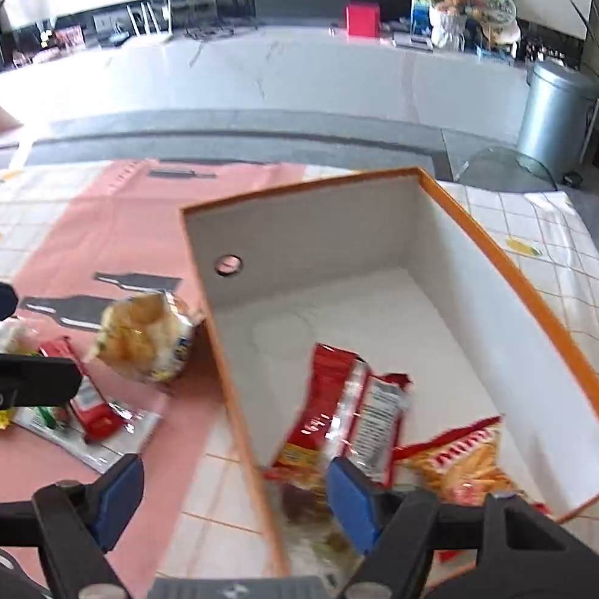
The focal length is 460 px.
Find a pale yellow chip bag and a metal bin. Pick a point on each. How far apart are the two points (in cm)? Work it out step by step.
Pale yellow chip bag: pixel (147, 338), depth ≈ 35.0 cm
Metal bin: pixel (552, 114), depth ≈ 107.5 cm
Difference in the image plane ≈ 137.9 cm
Depth difference = 107.5 - 35.0 = 72.5 cm
Straight-line distance = sqrt(difference in the image plane^2 + depth difference^2) = sqrt(137.9^2 + 72.5^2) = 155.8 cm
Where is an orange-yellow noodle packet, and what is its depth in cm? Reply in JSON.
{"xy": [468, 465], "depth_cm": 26.1}
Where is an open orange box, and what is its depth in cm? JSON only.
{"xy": [482, 318], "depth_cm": 33.1}
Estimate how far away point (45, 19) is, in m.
1.638
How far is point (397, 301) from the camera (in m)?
0.416
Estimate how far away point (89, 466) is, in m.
0.343
